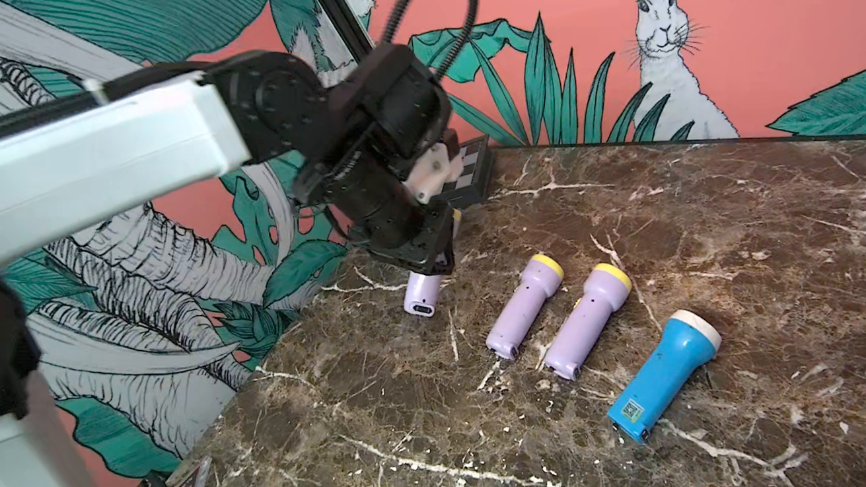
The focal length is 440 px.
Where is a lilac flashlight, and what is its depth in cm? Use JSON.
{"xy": [609, 283], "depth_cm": 47.1}
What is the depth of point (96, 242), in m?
0.59
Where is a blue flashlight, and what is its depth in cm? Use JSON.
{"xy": [688, 347], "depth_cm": 39.4}
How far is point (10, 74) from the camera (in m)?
0.51
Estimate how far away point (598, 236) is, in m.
0.58
